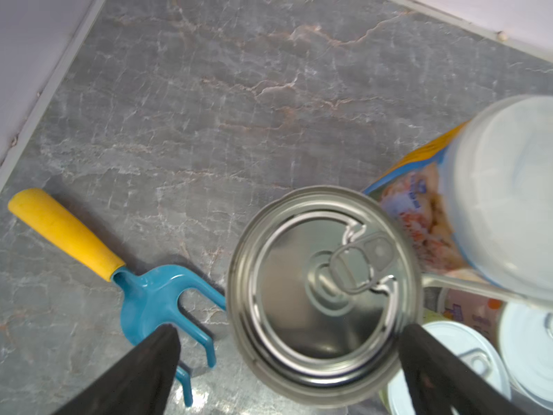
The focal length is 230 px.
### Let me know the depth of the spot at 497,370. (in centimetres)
Around 14.0 centimeters.

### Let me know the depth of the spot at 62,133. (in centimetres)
Around 23.0 centimeters.

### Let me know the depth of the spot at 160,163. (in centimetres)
Around 22.4 centimeters.

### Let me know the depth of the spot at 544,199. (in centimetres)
Around 7.1 centimeters.

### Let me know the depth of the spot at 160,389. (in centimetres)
Around 9.3 centimeters.

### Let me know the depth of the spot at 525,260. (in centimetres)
Around 7.1 centimeters.

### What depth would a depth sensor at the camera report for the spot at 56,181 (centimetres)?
Around 22.4 centimeters.

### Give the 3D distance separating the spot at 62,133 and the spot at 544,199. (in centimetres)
Around 33.8 centimeters.

